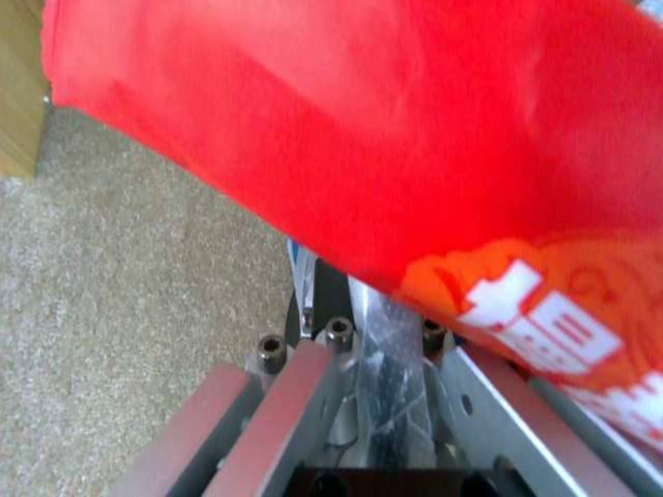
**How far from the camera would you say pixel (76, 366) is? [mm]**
Close to 306 millimetres.

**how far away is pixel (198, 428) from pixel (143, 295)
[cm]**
Somewhere around 30.3 centimetres.

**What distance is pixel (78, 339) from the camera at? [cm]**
31.1 centimetres.

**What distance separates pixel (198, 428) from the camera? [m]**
Roughly 0.070 metres from the viewpoint.

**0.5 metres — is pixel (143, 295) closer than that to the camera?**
yes

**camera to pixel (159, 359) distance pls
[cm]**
About 32.1 centimetres from the camera.

